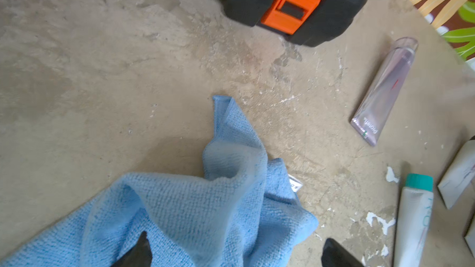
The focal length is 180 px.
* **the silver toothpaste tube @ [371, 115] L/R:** Right.
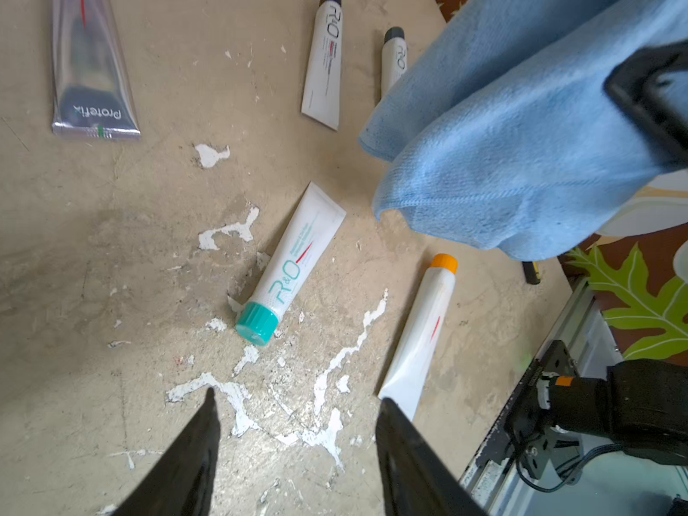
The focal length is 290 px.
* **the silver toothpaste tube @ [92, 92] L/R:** Left.
